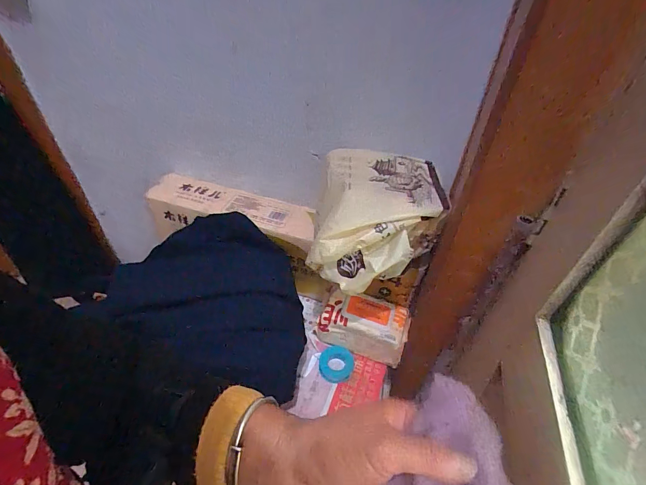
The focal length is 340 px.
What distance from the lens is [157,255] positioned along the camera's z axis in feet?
2.09

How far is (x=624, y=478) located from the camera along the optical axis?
0.742 feet

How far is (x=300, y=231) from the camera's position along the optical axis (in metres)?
0.65

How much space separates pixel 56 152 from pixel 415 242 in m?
0.87

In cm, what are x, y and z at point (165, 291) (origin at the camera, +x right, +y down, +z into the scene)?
(-26.8, 8.2, 58.2)

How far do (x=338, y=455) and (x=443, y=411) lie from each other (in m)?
0.08

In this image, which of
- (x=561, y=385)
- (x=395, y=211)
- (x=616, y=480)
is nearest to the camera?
(x=616, y=480)

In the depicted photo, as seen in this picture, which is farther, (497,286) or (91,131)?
(91,131)

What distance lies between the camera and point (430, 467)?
221 millimetres

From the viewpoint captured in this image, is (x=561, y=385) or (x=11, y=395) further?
(x=561, y=385)

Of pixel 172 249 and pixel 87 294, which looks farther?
pixel 172 249

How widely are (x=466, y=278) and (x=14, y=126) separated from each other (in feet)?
3.38

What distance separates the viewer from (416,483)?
0.24 metres

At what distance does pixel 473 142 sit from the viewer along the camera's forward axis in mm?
470

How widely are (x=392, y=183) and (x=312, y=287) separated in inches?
11.65

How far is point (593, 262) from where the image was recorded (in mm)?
305

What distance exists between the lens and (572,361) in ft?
0.97

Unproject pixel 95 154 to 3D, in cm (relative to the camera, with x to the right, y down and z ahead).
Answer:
(-53.5, -20.6, 80.3)

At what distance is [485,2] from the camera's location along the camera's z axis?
0.30 m

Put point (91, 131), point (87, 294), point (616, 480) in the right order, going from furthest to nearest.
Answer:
point (91, 131), point (87, 294), point (616, 480)

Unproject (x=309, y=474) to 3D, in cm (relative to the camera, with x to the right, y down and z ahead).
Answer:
(-0.9, 15.7, 23.1)

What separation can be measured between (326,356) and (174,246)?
1.179 feet

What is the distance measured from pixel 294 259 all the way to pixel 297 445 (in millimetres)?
455
